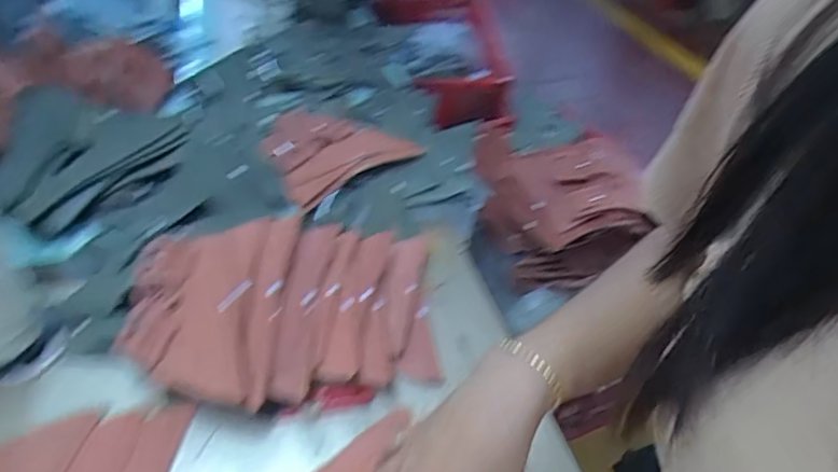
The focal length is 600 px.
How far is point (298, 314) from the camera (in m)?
0.508
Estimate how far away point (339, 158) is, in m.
0.755
